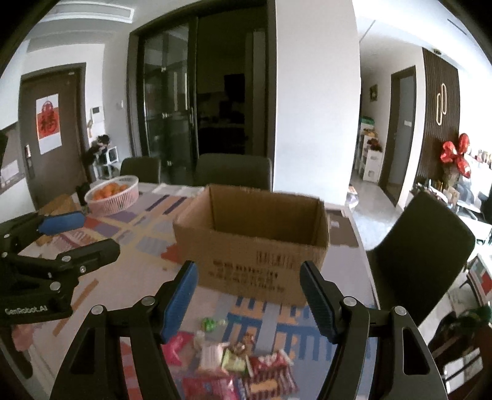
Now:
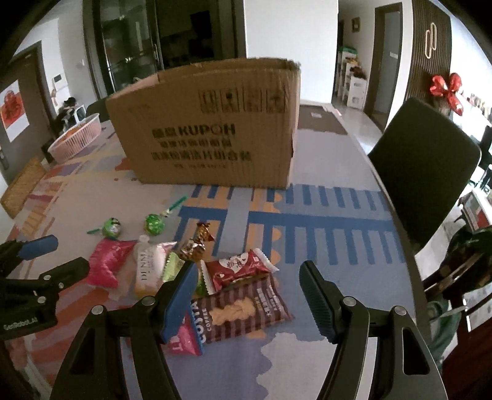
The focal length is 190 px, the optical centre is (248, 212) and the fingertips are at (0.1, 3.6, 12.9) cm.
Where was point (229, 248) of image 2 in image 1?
[262, 347]
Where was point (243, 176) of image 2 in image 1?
[275, 298]
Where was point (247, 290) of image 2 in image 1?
[273, 374]
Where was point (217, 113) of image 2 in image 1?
[267, 265]
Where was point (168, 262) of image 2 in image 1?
[224, 355]
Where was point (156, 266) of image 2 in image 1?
[216, 358]
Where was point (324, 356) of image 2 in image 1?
out of view
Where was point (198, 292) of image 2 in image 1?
[242, 374]
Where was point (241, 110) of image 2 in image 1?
[284, 267]
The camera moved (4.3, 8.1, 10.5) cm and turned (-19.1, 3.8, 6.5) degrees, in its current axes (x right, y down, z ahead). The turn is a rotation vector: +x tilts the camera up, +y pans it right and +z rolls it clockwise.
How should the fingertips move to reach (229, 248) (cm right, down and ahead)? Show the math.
Match in image 1: (262, 347)
Lens distortion: too large to triangulate
Depth ≈ 19.4 cm
Right of the camera = (x − centre x) × depth / focal length = (229 − 248) × 19.4 / 190 = -1.9 cm
Down from the camera = (y − centre y) × depth / focal length = (248 − 212) × 19.4 / 190 = 3.7 cm
From the fingertips = (right, down, depth) − fingertips = (-1.9, 3.7, 19.4) − (0.1, 3.6, 12.9) = (-2.0, 0.1, 6.5) cm
Between the fingers? no
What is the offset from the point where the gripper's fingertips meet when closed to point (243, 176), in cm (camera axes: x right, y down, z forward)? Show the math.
Match in image 1: (275, 298)
Lens distortion: too large to triangulate
Depth ≈ 23.4 cm
Right of the camera = (x − centre x) × depth / focal length = (243 − 248) × 23.4 / 190 = -0.6 cm
Down from the camera = (y − centre y) × depth / focal length = (176 − 212) × 23.4 / 190 = -4.4 cm
From the fingertips = (right, down, depth) − fingertips = (-0.6, -4.4, 23.4) − (0.1, 3.6, 12.9) = (-0.7, -8.0, 10.5) cm
Between the fingers? no
